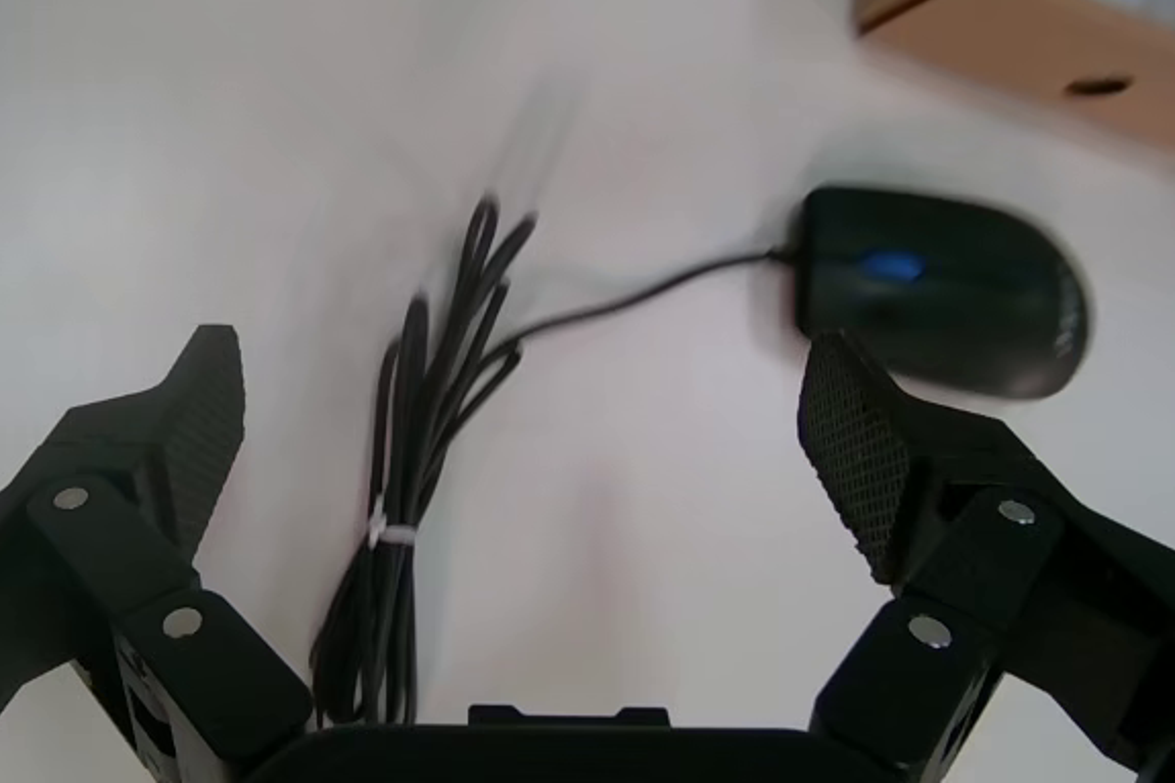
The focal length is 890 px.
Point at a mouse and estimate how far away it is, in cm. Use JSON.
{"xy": [928, 272], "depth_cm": 23.9}
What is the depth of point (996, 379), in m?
0.243
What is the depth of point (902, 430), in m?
0.121
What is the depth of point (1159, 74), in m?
0.280
